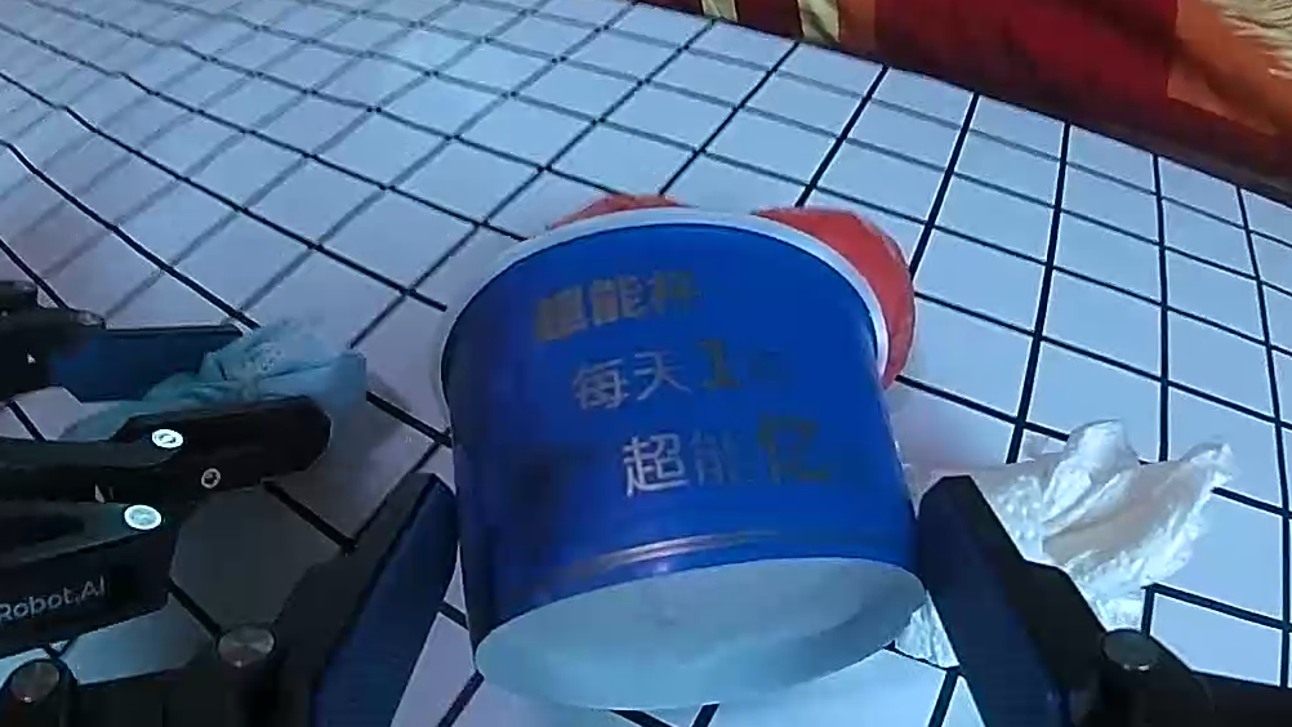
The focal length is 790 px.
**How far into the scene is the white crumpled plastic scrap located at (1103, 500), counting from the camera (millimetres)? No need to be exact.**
approximately 136 mm

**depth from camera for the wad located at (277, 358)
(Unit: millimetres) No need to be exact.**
approximately 173 mm

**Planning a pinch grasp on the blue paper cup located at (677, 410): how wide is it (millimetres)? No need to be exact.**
approximately 66 mm

